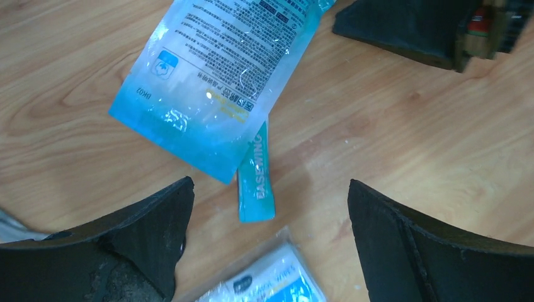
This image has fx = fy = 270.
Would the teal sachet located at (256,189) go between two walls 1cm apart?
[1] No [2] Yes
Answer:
[1]
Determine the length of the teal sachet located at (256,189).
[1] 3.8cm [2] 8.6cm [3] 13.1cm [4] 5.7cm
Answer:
[4]
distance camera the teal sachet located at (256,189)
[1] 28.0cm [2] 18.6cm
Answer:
[2]
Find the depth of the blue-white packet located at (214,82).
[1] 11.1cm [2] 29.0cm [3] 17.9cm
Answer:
[3]
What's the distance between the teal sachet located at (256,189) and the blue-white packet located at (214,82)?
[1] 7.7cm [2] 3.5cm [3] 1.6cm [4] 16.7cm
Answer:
[1]
